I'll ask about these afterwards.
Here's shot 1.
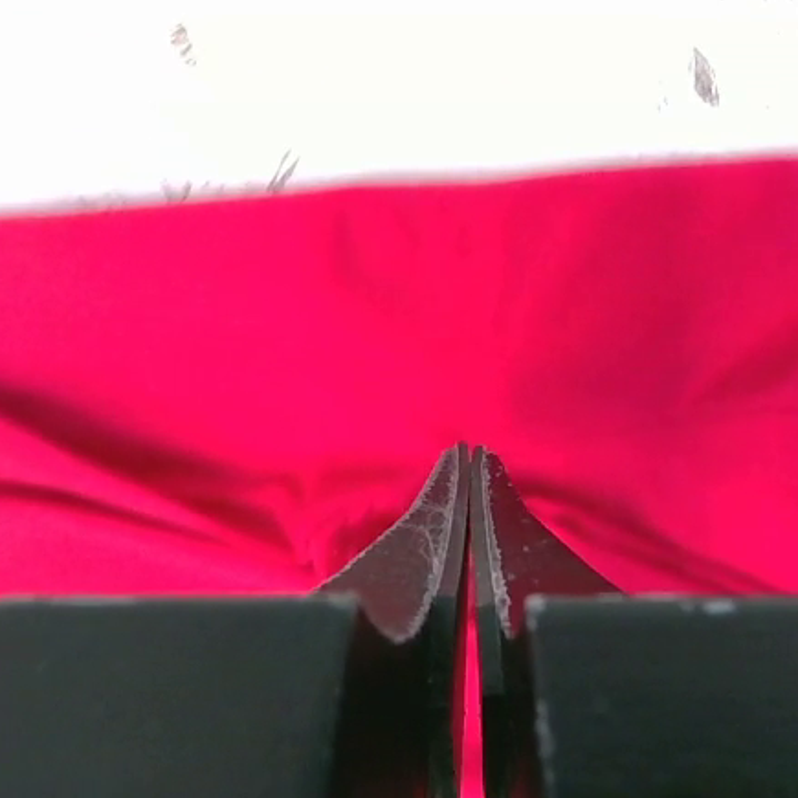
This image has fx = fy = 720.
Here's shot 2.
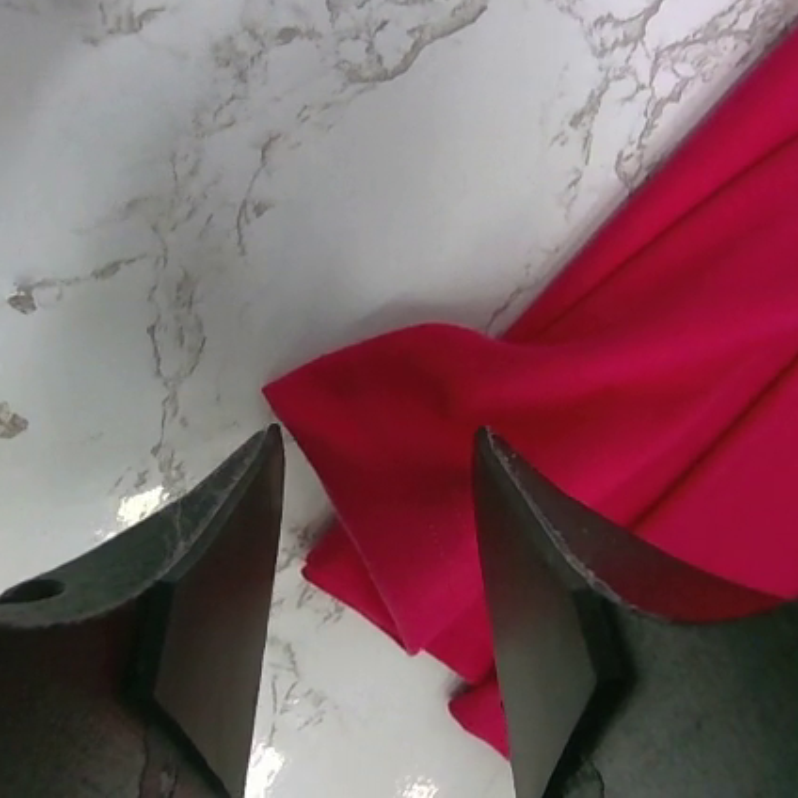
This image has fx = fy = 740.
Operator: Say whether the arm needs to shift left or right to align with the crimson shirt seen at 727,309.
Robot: right
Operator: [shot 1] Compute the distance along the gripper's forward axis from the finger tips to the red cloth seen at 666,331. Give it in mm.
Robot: 34
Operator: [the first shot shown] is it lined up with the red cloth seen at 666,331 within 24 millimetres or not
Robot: nope
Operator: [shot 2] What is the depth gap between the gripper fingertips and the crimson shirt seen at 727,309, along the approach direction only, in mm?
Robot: 38
